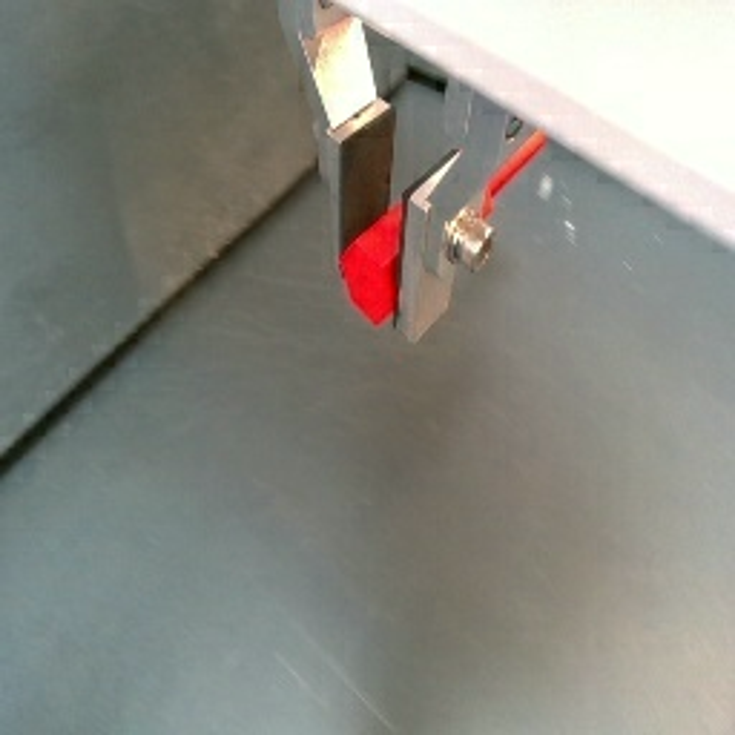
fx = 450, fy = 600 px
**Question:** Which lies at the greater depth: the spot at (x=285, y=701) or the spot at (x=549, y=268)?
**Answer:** spot at (x=549, y=268)

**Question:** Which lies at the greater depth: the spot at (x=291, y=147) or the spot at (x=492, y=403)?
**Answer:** spot at (x=291, y=147)

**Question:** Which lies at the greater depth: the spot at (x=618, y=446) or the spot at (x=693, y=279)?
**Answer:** spot at (x=693, y=279)

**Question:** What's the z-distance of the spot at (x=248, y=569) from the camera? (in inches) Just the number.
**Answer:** 6.1

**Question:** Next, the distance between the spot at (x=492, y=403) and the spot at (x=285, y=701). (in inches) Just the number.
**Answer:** 4.4

